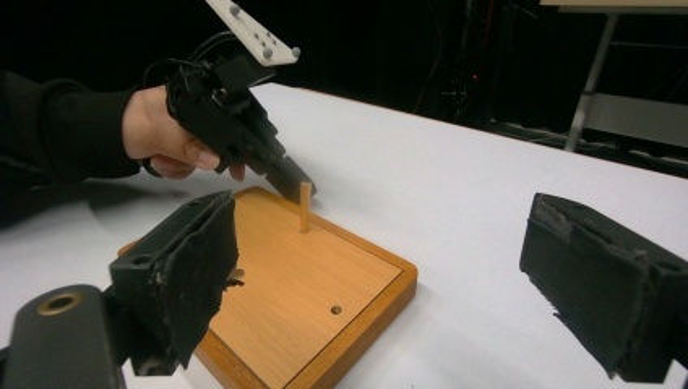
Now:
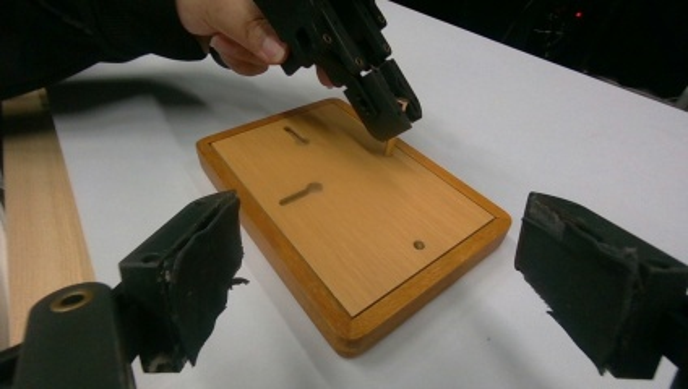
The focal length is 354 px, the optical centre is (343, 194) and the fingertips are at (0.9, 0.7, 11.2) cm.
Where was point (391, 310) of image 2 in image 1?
[313, 379]
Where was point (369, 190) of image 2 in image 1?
[287, 267]
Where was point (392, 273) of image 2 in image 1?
[312, 342]
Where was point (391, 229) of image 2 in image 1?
[310, 300]
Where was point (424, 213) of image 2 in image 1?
[339, 278]
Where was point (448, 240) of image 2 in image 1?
[362, 300]
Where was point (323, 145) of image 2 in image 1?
[245, 231]
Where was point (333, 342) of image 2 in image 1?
out of view
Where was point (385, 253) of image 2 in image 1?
[305, 324]
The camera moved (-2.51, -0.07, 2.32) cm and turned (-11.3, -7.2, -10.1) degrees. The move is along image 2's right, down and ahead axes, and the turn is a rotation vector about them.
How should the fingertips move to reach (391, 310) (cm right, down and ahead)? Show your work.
In image 1: (313, 379)
Lens distortion: small
Without the rotation = (313, 379) rotated by (11.3, 7.2, 10.1) degrees = (335, 293)
Shift in x = 335 - 391 = -56 px
Pixels from centre = 335 - 343 = -8 px
Depth = (focal length * move right - pixels from centre * move ahead) / shift = (354 * (-2.51) - (-8) * 2.32) / (-56) = (-888.54 - (-18.56)) / (-56) = -869.98 / (-56) = 15.5 cm
Right of the camera = (x - centre x) * depth / focal length = (391 - 343) * 15.5 / 354 = 2.1 cm
Down from the camera = (y - centre y) * depth / focal length = (310 - 194) * 15.5 / 354 = 5.1 cm
From the fingertips = (right, down, depth) - fingertips = (2.1, 5.1, 15.5) - (0.9, 0.7, 11.2) = (1.2, 4.4, 4.3) cm
Between the fingers? no
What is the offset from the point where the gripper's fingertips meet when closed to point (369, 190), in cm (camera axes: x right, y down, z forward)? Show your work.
In image 1: (287, 267)
Lens distortion: small
Without the rotation = (287, 267) rotated by (11.3, 7.2, 10.1) degrees = (327, 189)
Shift in x = 327 - 369 = -42 px
Pixels from centre = 327 - 343 = -16 px
Depth = (focal length * move right - pixels from centre * move ahead) / shift = (354 * (-2.51) - (-16) * 2.32) / (-42) = (-888.54 - (-37.12)) / (-42) = -851.42 / (-42) = 20.3 cm
Right of the camera = (x - centre x) * depth / focal length = (369 - 343) * 20.3 / 354 = 1.5 cm
Down from the camera = (y - centre y) * depth / focal length = (190 - 194) * 20.3 / 354 = -0.2 cm
From the fingertips = (right, down, depth) - fingertips = (1.5, -0.2, 20.3) - (0.9, 0.7, 11.2) = (0.6, -0.9, 9.1) cm
Between the fingers? no
